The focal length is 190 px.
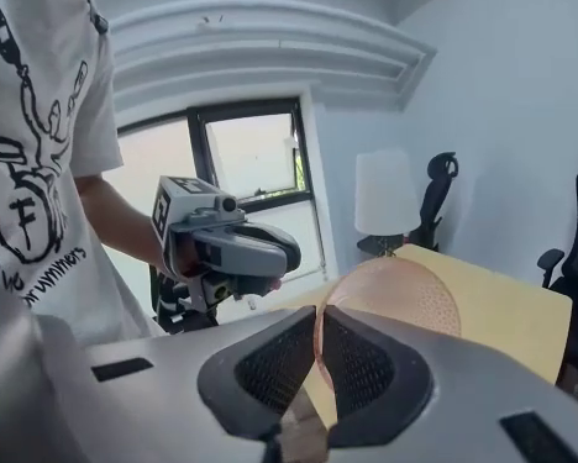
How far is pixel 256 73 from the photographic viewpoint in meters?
1.119

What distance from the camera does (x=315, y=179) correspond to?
1.544 meters

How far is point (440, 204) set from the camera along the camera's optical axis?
1.039 meters

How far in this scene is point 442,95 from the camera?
964 millimetres

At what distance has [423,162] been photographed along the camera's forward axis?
4.566 ft

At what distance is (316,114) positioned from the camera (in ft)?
4.099

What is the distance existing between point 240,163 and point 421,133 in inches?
67.46

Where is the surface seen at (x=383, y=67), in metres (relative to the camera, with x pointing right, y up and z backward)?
(0.833, 1.536, -1.227)

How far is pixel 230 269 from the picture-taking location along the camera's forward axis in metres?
0.172

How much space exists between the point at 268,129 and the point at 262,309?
5.555ft

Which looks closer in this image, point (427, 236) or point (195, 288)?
point (195, 288)

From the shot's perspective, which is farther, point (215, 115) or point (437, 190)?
point (215, 115)

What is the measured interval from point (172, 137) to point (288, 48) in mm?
1155

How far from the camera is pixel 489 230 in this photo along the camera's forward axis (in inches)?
37.02

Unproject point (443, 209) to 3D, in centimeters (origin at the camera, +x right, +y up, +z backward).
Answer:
(135.8, 17.8, -130.8)

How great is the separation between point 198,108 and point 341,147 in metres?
1.223

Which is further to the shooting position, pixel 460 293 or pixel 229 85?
pixel 229 85

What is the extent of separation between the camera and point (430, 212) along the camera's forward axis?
1022 mm

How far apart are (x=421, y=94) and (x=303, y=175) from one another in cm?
133.7

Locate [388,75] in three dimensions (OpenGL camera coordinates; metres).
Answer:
(0.910, 1.498, -1.286)

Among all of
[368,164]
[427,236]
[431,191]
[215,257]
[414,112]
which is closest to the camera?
[215,257]

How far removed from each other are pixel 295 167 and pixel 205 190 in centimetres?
170.9

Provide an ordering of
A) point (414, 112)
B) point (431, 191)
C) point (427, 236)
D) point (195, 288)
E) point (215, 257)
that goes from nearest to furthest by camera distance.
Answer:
point (215, 257)
point (195, 288)
point (431, 191)
point (427, 236)
point (414, 112)
